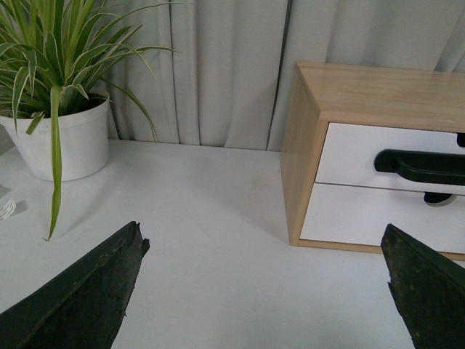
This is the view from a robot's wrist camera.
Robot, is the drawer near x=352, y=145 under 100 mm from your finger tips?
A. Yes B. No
B

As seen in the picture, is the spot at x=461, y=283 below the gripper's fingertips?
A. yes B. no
A

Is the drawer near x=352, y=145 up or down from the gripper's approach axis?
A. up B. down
B

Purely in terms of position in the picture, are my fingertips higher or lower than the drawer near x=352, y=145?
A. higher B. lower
B

